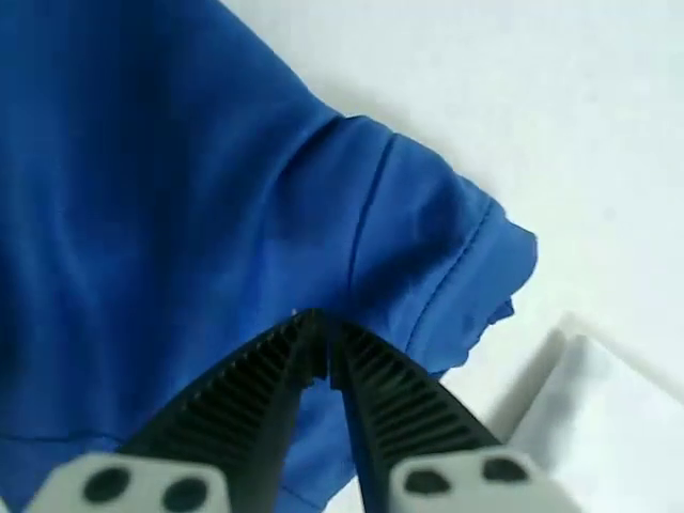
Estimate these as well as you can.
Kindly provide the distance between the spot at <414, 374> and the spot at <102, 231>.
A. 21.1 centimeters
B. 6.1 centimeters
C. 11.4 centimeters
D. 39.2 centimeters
C. 11.4 centimeters
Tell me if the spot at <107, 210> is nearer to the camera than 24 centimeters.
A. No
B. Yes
B. Yes
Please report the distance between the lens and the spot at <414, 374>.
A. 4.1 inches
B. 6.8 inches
A. 4.1 inches
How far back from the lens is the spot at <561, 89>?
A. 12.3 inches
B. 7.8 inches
B. 7.8 inches
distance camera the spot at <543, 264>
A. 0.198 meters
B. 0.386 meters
A. 0.198 meters
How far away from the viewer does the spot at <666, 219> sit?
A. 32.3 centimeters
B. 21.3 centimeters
B. 21.3 centimeters
